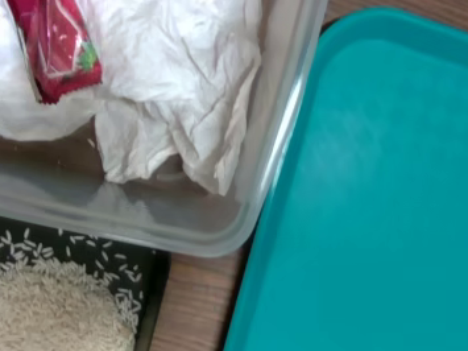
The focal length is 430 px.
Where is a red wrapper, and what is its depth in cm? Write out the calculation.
Location: (63, 61)
Edge pixels: (24, 51), (85, 30)
Span in pixels = √((85 - 24)² + (51 - 30)²) = 65 px
True span ≈ 3.3 cm
Depth = focal length × true span / span in pixels = 430 × 3.3 / 65 = 21.8 cm
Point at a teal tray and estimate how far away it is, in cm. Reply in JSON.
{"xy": [455, 246], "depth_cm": 29.9}
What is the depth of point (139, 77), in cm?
22.5
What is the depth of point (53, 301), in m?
0.275
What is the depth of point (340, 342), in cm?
30.4
